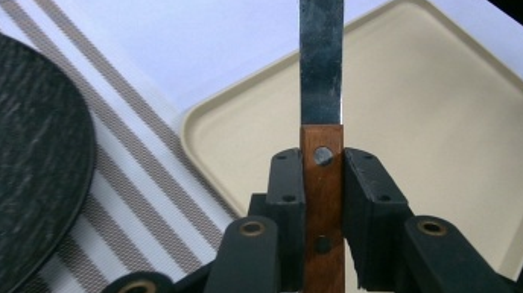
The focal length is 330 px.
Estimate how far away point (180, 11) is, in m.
0.320
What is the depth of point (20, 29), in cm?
25.9
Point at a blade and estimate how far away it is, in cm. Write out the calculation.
Location: (315, 52)
Edge pixels: (300, 47), (341, 47)
Size in the image = 341 − 300 = 41 px
Real size ≈ 1.2 cm
Depth = focal length × real size / size in the image = 330 × 1.2 / 41 = 9.7 cm
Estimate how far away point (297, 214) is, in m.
0.073
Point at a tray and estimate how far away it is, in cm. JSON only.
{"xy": [465, 134], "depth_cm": 34.4}
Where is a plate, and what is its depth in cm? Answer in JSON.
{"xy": [34, 141], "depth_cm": 21.1}
